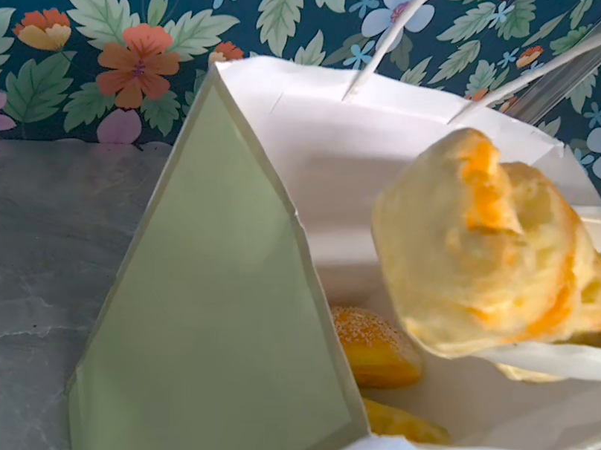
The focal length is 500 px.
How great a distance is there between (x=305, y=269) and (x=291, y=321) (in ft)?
0.045

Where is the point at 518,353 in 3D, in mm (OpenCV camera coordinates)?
(65, 36, 151)

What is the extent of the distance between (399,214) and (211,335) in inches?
2.85

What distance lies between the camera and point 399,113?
0.214m

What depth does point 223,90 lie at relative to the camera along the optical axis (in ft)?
0.497

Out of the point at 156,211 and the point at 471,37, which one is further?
the point at 471,37

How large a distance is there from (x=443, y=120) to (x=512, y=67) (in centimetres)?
53.6

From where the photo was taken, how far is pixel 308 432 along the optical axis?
12.2cm

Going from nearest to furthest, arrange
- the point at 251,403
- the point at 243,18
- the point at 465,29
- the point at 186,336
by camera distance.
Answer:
the point at 251,403 → the point at 186,336 → the point at 243,18 → the point at 465,29

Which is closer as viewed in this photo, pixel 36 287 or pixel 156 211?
pixel 156 211

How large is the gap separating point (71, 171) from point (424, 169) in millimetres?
356

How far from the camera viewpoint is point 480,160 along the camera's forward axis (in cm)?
15.3

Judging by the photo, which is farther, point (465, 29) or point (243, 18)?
point (465, 29)

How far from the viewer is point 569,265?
0.492ft

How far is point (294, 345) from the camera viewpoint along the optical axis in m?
0.127

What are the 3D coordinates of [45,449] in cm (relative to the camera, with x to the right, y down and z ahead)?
(-16.1, 13.3, 30.5)

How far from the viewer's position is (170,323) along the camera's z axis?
188 millimetres

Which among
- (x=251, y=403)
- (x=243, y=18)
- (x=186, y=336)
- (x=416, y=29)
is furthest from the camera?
(x=416, y=29)

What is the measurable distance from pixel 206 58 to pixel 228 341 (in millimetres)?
357

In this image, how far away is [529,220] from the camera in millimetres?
149

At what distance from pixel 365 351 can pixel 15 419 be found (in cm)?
22.5

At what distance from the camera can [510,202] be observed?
0.151 m

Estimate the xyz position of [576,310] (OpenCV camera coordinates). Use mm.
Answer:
(83, 24, 153)
